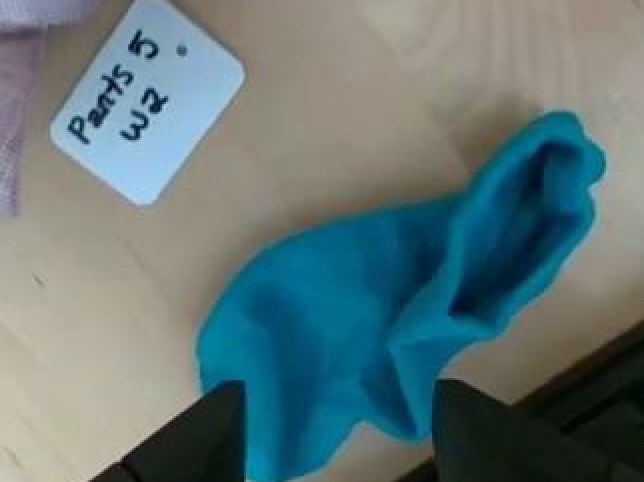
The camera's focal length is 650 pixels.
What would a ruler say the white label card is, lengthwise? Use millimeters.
50 millimeters
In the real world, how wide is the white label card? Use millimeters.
35 millimeters
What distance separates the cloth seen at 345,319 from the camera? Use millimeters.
186 millimeters
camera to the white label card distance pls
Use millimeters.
178 millimeters
